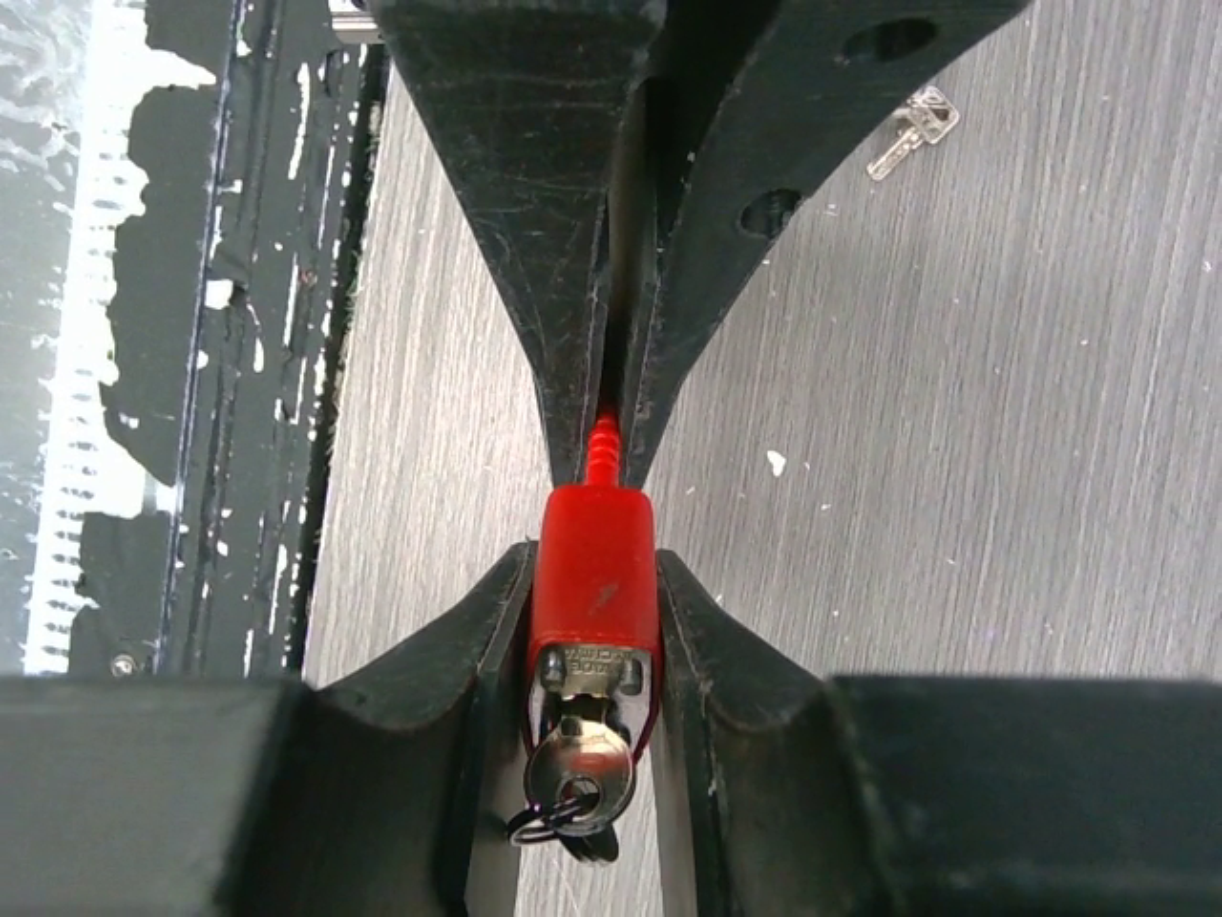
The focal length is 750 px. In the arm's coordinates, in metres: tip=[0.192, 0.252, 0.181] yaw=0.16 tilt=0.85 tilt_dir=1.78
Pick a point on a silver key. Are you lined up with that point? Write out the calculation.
Silver key: pixel (930, 115)
Where the gripper would land if lowered straight down: (589, 557)
Offset right in the picture ≈ 0.125 m
Offset up in the picture ≈ 0.155 m
Picture right, in the arm's axes = (cos(yaw), sin(yaw)) = (cos(0.16), sin(0.16)) = (0.987, 0.159)
Picture up, in the arm's axes = (-sin(yaw), cos(yaw)) = (-0.159, 0.987)
Move = offset right × picture right + offset up × picture up = 0.125 × (0.987, 0.159) + 0.155 × (-0.159, 0.987) = (0.099, 0.173) m
Goal = tip + move = (0.192, 0.252) + (0.099, 0.173) = (0.291, 0.425) m
Distance to move = √(0.099² + 0.173²) = 0.199 m
Lined up (within 0.02 m)? 0.199 ≥ 0.02, so no
